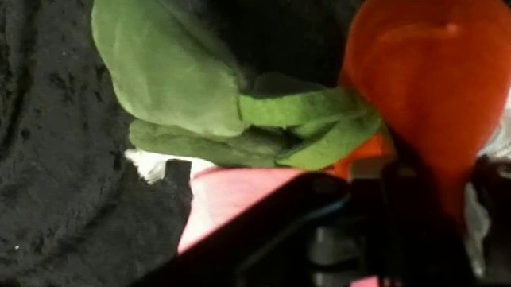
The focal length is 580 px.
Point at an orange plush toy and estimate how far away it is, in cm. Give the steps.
Location: (434, 49)
Edges: (345, 52), (502, 112)
Span in the image = sqrt((502 - 345)**2 + (112 - 52)**2) = 168 px
Real span ~ 5.2 cm
Depth = focal length * real span / span in the image = 580 * 5.2 / 168 = 18.0 cm
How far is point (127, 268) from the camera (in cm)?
39.4
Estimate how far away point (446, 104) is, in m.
0.157
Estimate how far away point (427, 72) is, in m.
0.162
